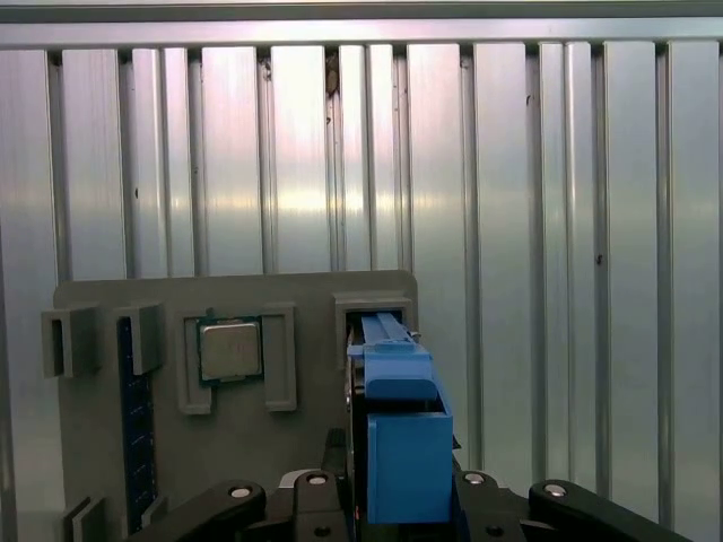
Q1. Could you check which is nearer to the camera, the blue caddy at (401, 440) or the spot at (594, 331)?
A1. the blue caddy at (401, 440)

Q2. How far is the processor chip at (231, 348) from me, looking through this camera?
A2. 24.8 cm

Q3. Please tell me the depth of the spot at (644, 137) as seen from the camera.
A3. 27.1 cm

Q4. Roughly how far is the processor chip at (231, 348) from the blue caddy at (401, 440) in the actual scene?
A4. 16.2 cm

